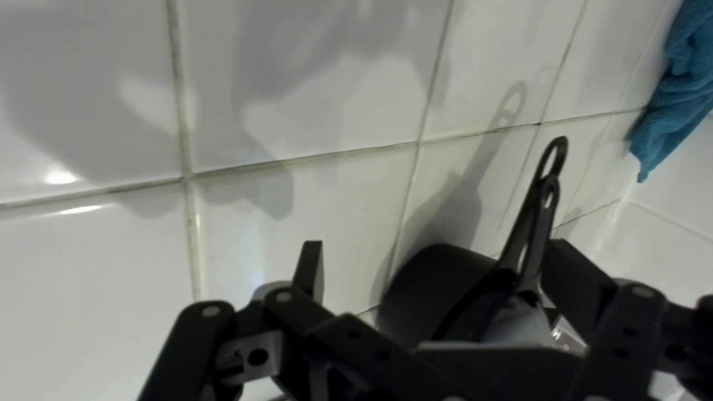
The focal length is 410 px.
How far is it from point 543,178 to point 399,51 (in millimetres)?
106

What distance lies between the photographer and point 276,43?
0.449 ft

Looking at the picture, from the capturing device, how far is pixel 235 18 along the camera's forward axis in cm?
12.5

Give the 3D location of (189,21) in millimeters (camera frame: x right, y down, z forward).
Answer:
(-49, -52, 118)

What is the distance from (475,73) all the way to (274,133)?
0.366 ft

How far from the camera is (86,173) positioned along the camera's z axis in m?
0.122

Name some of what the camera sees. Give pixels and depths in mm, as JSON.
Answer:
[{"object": "black cup", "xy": [429, 290], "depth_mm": 232}]

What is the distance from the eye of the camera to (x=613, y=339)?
89 mm

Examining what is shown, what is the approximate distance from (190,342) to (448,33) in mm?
159

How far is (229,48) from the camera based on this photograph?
5.06 inches

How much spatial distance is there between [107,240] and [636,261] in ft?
1.733

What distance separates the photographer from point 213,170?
146 millimetres

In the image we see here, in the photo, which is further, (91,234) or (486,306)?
(486,306)

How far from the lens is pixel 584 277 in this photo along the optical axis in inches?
5.18

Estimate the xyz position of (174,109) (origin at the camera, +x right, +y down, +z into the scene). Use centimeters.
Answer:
(-5.8, -2.9, 12.8)

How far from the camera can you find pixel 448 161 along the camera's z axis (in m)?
0.229

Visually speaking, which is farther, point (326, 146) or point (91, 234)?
point (326, 146)

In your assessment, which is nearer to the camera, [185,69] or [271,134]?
[185,69]
